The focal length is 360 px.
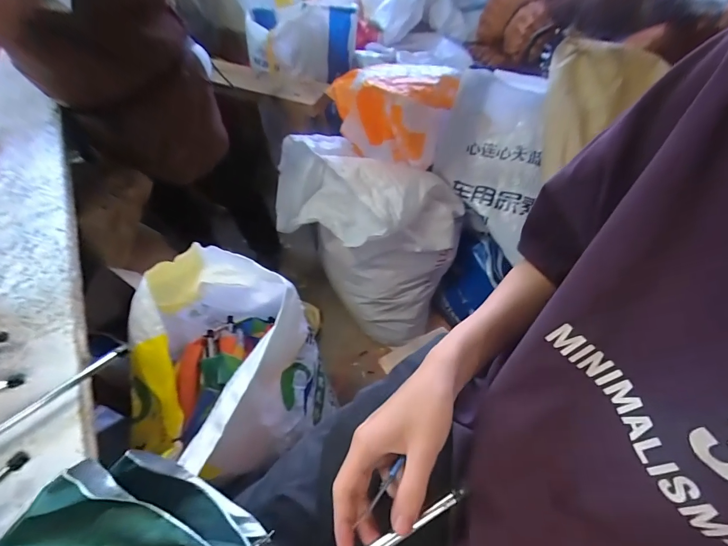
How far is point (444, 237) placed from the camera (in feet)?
3.56

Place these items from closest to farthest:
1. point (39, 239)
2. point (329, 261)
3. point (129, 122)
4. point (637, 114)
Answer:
point (637, 114) → point (39, 239) → point (129, 122) → point (329, 261)

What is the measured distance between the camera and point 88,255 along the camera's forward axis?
37.74 inches

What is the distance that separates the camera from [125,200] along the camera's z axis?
1046 millimetres

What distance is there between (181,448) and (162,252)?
0.88 meters

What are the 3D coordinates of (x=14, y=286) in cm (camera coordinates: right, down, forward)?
(-50.5, 2.0, 51.5)

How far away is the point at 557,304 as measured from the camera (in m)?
0.25

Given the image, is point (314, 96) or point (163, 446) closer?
point (163, 446)

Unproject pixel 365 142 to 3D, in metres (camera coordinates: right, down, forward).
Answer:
(0.006, -0.412, 1.120)

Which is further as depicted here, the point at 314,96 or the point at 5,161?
the point at 314,96

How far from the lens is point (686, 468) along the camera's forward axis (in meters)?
0.21

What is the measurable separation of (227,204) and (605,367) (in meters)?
1.32

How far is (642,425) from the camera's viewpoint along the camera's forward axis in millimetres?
229

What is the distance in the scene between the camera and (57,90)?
779 mm

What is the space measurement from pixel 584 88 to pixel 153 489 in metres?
1.23

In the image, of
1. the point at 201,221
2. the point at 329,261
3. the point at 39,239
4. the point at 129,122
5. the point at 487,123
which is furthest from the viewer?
the point at 201,221

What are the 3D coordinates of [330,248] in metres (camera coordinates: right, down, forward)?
(-0.113, -0.081, 1.198)

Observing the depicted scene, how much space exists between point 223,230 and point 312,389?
93.5 centimetres

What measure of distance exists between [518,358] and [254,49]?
150.4cm

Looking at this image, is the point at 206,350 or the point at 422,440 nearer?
the point at 422,440

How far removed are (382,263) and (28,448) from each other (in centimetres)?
86.0

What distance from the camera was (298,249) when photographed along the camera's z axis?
1.54m

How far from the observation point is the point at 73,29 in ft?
2.06
